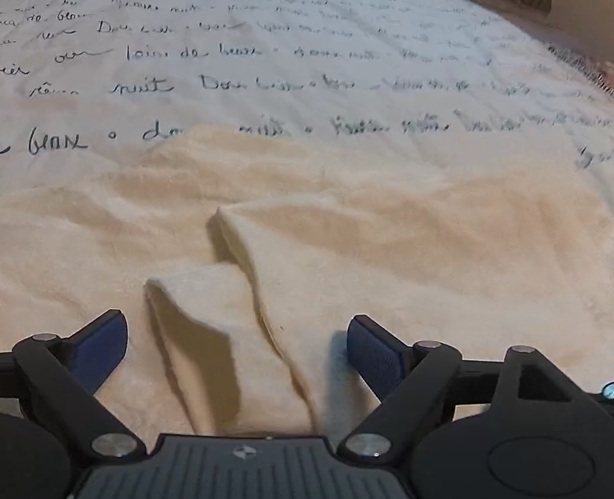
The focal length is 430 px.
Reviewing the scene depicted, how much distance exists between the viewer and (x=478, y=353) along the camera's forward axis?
16.2 centimetres

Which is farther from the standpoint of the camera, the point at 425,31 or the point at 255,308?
the point at 425,31

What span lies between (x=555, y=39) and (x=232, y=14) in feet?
3.90

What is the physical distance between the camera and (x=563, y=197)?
9.38 inches

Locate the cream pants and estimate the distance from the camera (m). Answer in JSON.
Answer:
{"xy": [364, 235], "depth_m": 0.189}

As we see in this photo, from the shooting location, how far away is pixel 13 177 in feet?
0.60

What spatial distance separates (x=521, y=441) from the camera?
6.0cm

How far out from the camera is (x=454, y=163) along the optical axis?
280 millimetres

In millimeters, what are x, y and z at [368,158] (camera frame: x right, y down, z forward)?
(36, -51, 242)

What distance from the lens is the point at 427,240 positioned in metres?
0.20

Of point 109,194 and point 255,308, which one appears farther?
point 109,194

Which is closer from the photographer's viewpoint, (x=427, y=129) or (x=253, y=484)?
(x=253, y=484)

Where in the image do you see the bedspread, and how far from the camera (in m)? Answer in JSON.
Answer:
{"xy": [189, 60], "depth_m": 0.318}

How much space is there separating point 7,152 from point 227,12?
1.034 feet

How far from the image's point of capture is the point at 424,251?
19.2 centimetres

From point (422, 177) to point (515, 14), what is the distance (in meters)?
1.61

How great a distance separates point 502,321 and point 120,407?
0.15 meters

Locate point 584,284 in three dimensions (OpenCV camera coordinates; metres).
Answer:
(0.158, 0.022, 0.208)

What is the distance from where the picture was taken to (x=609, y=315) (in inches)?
7.74
